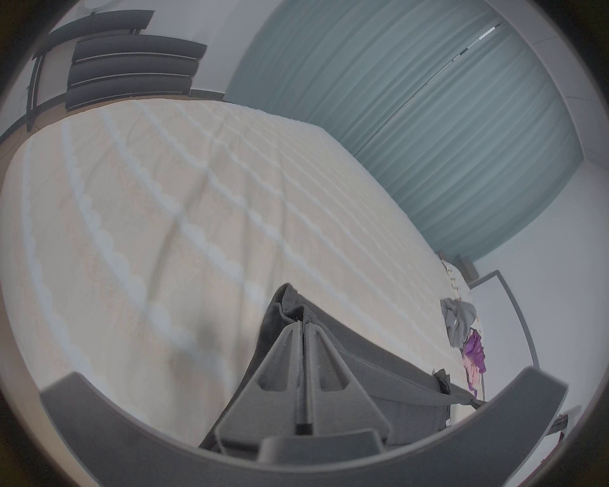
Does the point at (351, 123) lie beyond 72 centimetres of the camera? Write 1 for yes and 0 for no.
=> 1
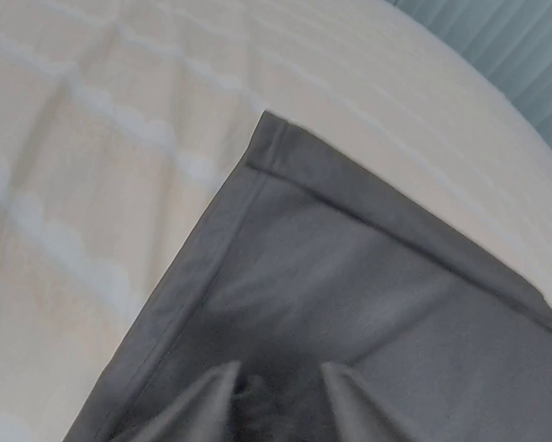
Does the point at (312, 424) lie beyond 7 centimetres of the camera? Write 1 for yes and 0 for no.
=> 1
